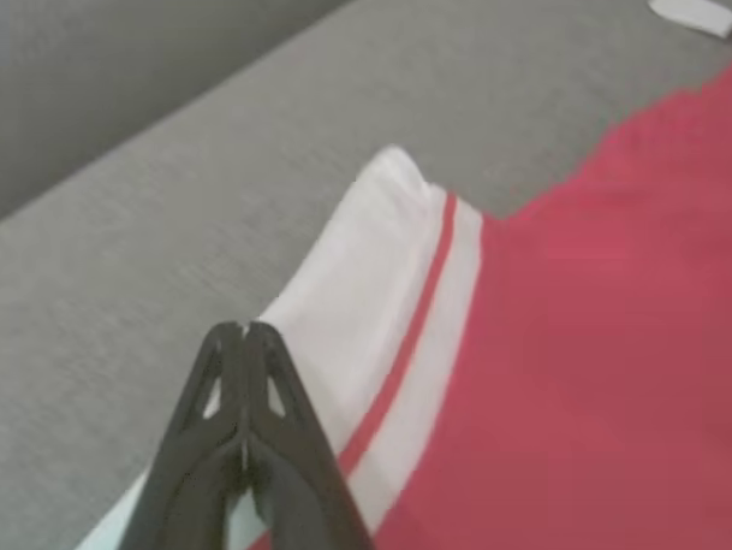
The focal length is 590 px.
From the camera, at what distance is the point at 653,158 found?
0.23 m

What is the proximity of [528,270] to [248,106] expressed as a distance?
0.389ft

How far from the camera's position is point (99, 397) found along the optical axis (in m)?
0.16

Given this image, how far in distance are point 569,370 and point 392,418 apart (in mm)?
58

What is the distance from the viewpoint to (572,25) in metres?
0.27

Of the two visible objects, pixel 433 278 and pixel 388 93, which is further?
pixel 388 93

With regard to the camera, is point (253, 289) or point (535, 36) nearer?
point (253, 289)

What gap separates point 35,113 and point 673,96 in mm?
298

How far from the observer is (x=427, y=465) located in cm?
17.2

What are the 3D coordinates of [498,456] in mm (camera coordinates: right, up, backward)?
(37, -52, -177)

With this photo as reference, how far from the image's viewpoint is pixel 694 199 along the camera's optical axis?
9.05 inches

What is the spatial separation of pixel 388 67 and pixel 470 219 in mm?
78

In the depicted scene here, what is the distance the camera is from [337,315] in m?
0.17

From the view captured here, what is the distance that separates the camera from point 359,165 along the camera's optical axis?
0.22 m

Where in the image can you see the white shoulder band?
[362, 294]

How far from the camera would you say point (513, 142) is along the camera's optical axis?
23.5 centimetres

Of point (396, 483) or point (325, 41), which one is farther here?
point (325, 41)

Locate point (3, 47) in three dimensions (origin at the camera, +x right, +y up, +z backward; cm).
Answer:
(-18.3, 11.8, -27.2)
